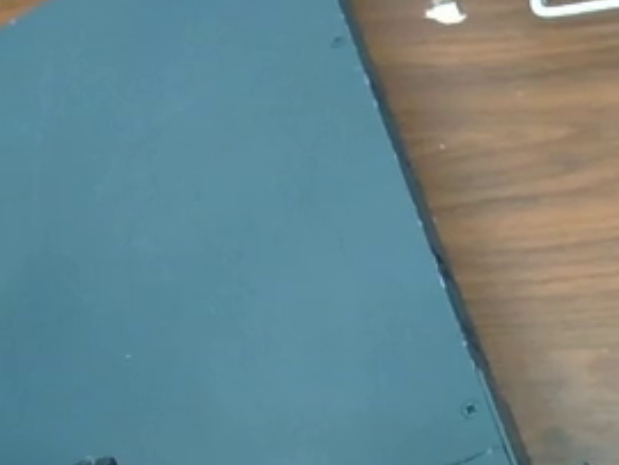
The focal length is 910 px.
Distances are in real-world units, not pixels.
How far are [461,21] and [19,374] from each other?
224 mm

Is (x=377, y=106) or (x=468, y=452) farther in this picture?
(x=377, y=106)

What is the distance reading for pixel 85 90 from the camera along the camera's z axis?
0.389 metres

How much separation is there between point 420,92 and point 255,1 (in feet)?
0.242

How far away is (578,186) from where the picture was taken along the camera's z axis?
12.96 inches

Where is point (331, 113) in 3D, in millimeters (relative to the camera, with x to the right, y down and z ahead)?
(8, -42, 333)

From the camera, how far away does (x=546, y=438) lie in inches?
11.52

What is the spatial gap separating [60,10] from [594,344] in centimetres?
26.9

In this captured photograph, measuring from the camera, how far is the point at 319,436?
0.280m

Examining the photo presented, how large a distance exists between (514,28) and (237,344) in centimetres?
17.2

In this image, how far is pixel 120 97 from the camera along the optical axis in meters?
0.380

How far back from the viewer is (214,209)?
336 millimetres

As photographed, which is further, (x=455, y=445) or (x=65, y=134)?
(x=65, y=134)

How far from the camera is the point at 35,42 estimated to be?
41.4 cm

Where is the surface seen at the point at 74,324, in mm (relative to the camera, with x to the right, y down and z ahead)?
(-86, 35, 340)

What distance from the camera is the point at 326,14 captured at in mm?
354

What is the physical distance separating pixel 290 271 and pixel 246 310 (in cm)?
2.0

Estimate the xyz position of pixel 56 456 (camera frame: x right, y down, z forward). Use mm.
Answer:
(-89, 79, 318)

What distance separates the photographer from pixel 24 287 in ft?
1.175

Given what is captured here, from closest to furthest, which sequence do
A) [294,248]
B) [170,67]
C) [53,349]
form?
[294,248]
[53,349]
[170,67]

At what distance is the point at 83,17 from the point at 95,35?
0.013m

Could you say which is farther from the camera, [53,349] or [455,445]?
[53,349]

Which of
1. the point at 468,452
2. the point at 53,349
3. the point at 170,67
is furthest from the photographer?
the point at 170,67
